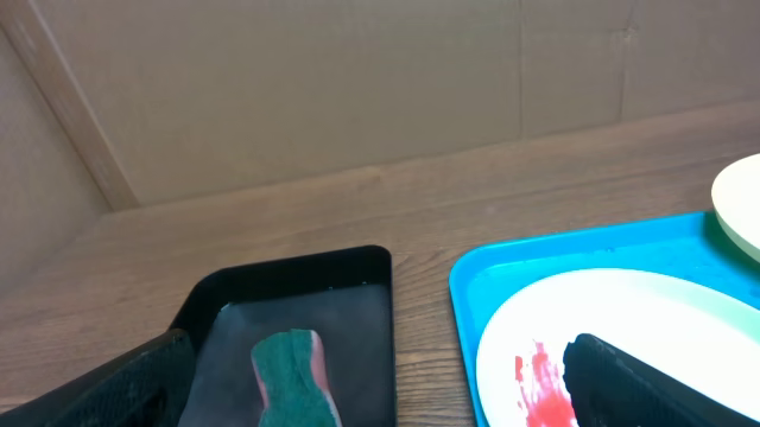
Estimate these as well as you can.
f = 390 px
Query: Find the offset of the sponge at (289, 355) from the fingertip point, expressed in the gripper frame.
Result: left: 6.6 centimetres; down: 14.1 centimetres; forward: 13.3 centimetres
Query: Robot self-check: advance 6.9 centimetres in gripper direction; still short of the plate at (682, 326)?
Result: yes
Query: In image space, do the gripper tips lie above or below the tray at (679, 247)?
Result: below
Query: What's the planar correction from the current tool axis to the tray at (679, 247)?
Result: right: 25.8 centimetres; down: 9.8 centimetres
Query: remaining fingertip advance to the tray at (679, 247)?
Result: around 21.4 centimetres
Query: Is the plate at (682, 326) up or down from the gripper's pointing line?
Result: down
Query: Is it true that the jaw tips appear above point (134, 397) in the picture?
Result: yes
